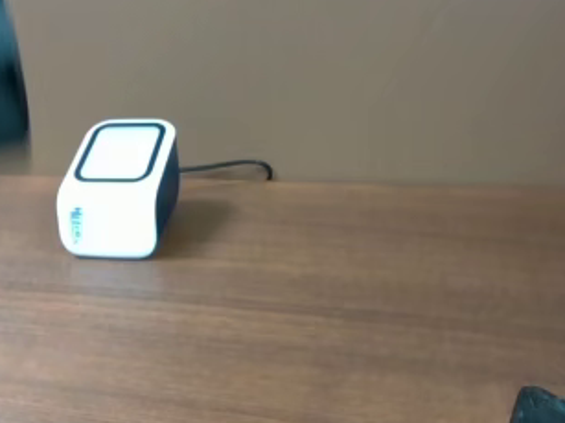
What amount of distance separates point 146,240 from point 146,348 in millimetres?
121

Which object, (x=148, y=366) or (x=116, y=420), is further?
(x=148, y=366)

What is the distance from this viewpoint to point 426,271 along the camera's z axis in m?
0.48

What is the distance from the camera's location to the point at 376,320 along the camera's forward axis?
1.408 ft

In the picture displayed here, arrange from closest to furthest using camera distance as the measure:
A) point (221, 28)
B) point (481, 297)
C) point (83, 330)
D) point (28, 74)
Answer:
1. point (83, 330)
2. point (481, 297)
3. point (221, 28)
4. point (28, 74)

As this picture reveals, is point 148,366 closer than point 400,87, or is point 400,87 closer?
point 148,366

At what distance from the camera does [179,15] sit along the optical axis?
1.919 feet

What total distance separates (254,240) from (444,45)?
0.25 meters

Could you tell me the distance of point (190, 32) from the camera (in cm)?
59.2

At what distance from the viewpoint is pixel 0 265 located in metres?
0.51

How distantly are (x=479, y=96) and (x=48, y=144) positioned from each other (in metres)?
0.47

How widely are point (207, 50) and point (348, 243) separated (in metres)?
0.24

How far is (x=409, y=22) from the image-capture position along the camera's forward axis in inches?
22.21

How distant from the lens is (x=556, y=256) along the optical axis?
50.1 centimetres

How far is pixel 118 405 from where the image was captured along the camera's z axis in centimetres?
35.5

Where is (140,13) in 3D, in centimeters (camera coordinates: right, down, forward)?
(-14.4, -20.1, 58.8)

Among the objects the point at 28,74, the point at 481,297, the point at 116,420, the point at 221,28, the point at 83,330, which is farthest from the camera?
the point at 28,74

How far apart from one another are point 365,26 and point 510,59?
13.6 cm

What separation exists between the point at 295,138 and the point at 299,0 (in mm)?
141

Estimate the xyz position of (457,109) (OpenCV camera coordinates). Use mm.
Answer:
(168, -100, 598)

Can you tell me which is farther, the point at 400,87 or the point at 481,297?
the point at 400,87

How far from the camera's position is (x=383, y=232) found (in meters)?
0.55

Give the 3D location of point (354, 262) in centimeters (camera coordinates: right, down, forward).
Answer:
(5.7, 4.1, 50.1)
